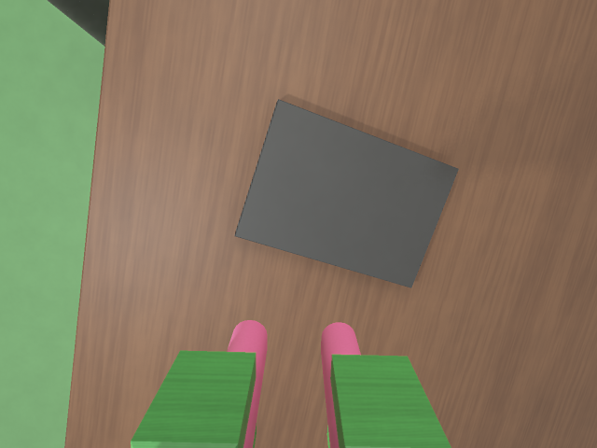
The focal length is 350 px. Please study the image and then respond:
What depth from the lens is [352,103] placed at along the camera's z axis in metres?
0.36

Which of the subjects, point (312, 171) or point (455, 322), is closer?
point (312, 171)

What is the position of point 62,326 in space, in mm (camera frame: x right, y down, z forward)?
(-739, 319, 1081)

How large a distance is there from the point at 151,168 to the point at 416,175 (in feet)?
0.89

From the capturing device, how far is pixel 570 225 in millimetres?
430

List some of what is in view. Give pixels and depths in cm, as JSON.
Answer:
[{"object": "box", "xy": [343, 196], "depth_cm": 35.8}]

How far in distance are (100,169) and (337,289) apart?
0.908 feet

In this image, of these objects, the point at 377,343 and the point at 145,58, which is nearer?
the point at 145,58

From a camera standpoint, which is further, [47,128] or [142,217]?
[47,128]

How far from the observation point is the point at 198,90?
336mm

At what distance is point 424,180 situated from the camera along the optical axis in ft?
1.21

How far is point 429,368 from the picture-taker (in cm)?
43.8

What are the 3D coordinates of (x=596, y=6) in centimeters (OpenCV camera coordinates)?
(33.0, -24.1, 38.2)

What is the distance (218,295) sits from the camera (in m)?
0.38

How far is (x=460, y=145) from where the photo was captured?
0.39 m

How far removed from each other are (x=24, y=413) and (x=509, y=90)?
1.54 meters

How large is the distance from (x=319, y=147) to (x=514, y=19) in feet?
0.84

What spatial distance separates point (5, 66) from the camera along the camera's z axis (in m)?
0.93
